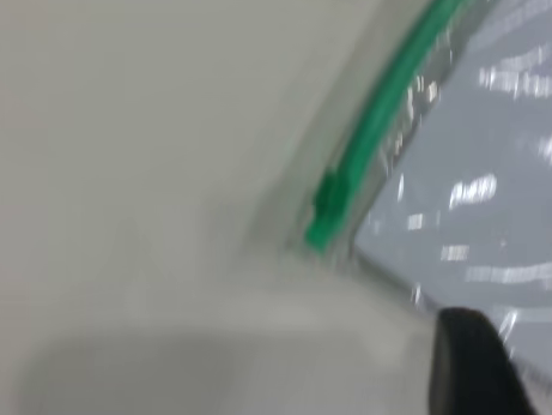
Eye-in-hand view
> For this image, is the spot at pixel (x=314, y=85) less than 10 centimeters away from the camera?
Nope
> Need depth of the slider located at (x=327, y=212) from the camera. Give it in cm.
22.8 centimeters
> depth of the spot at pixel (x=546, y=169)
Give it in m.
0.238 meters
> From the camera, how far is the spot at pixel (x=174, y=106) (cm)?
23.1 centimeters
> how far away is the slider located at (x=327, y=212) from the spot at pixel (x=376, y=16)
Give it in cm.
6.8 centimeters
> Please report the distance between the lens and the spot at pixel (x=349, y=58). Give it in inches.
9.5 inches
